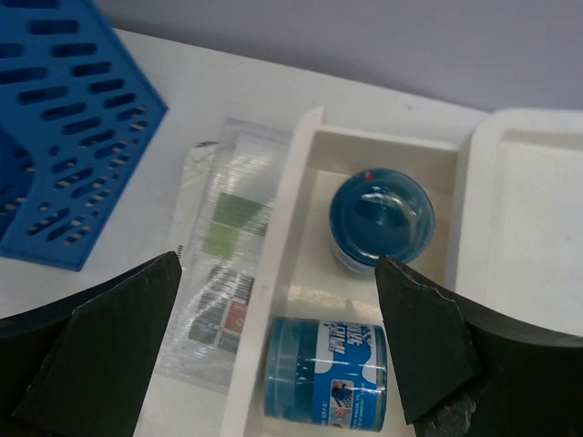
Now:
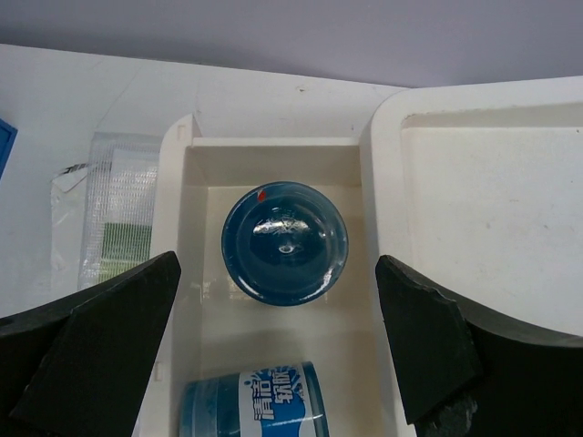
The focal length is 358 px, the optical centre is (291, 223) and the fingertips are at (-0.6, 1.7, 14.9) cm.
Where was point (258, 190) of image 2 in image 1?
[366, 172]
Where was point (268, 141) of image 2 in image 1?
[381, 136]
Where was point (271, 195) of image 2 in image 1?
[376, 178]
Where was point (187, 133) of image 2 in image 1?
[317, 119]
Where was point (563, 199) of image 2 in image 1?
out of view
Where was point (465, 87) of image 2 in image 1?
[566, 113]
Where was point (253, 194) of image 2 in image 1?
[362, 175]
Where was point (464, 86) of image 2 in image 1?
[566, 112]
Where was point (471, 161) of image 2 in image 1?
[562, 179]
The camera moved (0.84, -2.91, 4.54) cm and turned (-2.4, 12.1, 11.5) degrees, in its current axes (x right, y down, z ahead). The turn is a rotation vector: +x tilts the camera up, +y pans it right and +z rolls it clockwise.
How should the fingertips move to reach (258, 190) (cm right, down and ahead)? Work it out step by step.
Match in image 1: (366, 172)
Lens distortion: small
Without the rotation = (366, 172) rotated by (2.4, -12.1, -11.5) degrees = (277, 151)
Parallax in y = 151 − 190 = -39 px
Pixels from centre = 151 − 223 = -72 px
Depth = (focal length × move down − pixels from centre × move ahead) ÷ parallax = (358 × (-2.91) − (-72) × 4.54) ÷ (-39) = (-1041.78 − (-326.88)) ÷ (-39) = -714.9 ÷ (-39) = 18.3 cm
Right of the camera = (x − centre x) × depth ÷ focal length = (258 − 291) × 18.3 ÷ 358 = -1.7 cm
Down from the camera = (y − centre y) × depth ÷ focal length = (190 − 223) × 18.3 ÷ 358 = -1.7 cm
Offset = (right, down, depth) − fingertips = (-1.7, -1.7, 18.3) − (-0.6, 1.7, 14.9) = (-1.1, -3.4, 3.4) cm
Between the fingers? no
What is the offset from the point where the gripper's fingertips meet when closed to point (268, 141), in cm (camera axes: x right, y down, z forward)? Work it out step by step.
Match in image 1: (381, 136)
Lens distortion: small
Without the rotation = (381, 136) rotated by (2.4, -12.1, -11.5) degrees = (284, 114)
Parallax in y = 114 − 141 = -27 px
Pixels from centre = 114 − 223 = -109 px
Depth = (focal length × move down − pixels from centre × move ahead) ÷ parallax = (358 × (-2.91) − (-109) × 4.54) ÷ (-27) = (-1041.78 − (-494.86)) ÷ (-27) = -546.92 ÷ (-27) = 20.3 cm
Right of the camera = (x − centre x) × depth ÷ focal length = (268 − 291) × 20.3 ÷ 358 = -1.3 cm
Down from the camera = (y − centre y) × depth ÷ focal length = (141 − 223) × 20.3 ÷ 358 = -4.6 cm
Offset = (right, down, depth) − fingertips = (-1.3, -4.6, 20.3) − (-0.6, 1.7, 14.9) = (-0.7, -6.3, 5.4) cm
Between the fingers? no
